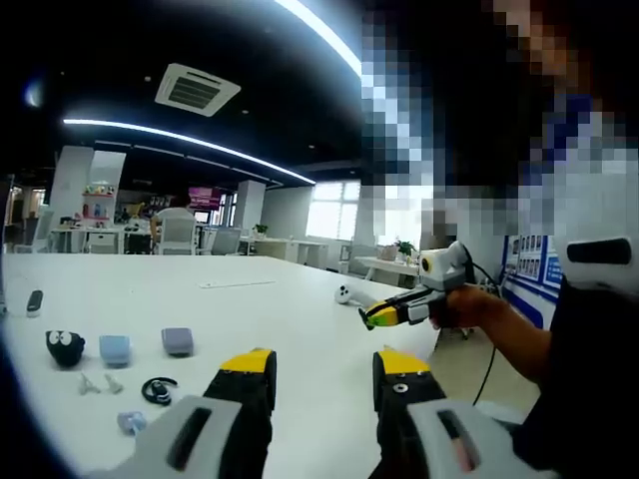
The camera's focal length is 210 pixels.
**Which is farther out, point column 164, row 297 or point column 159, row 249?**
point column 159, row 249

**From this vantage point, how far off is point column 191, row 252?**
224.8 cm

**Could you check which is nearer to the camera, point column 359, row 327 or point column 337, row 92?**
point column 359, row 327

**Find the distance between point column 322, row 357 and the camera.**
30.8 cm

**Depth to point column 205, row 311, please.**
39.0 cm

